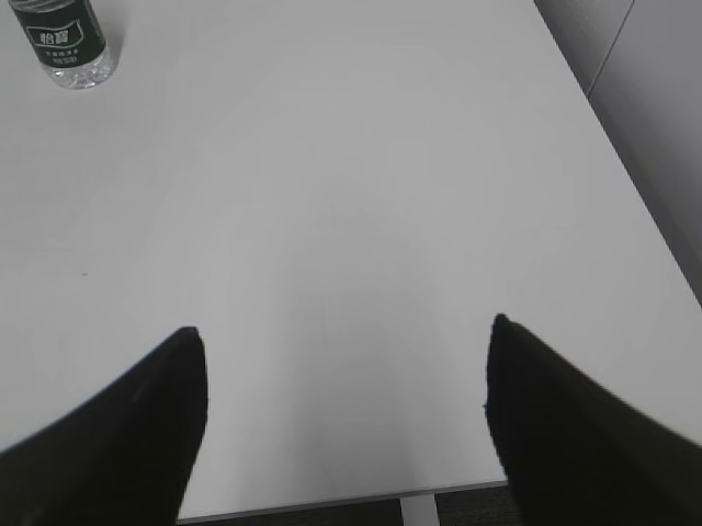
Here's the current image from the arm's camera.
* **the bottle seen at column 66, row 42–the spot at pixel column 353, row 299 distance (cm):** 32.8
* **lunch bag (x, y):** Not in view
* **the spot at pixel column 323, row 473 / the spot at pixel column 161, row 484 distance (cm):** 24.1
